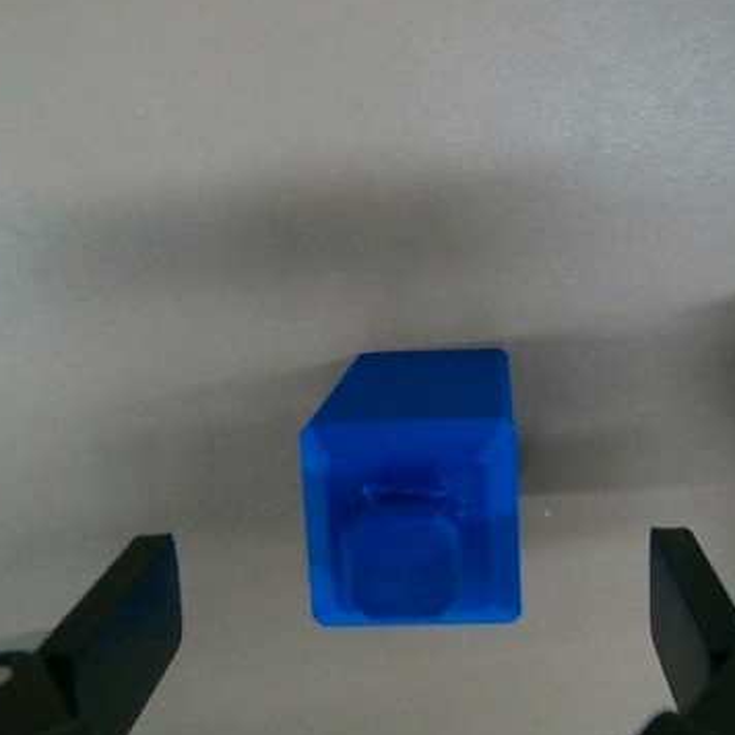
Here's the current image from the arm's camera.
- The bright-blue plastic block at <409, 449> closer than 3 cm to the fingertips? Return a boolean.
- True
